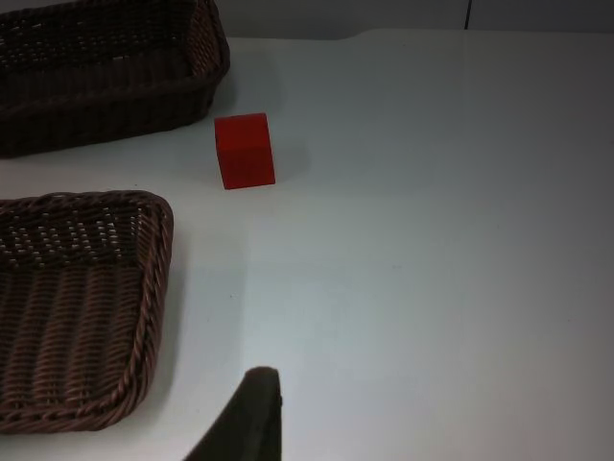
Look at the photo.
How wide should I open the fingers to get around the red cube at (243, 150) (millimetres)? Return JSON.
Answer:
{"estimate_mm": 48}
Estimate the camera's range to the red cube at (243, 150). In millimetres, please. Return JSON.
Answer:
{"estimate_mm": 524}
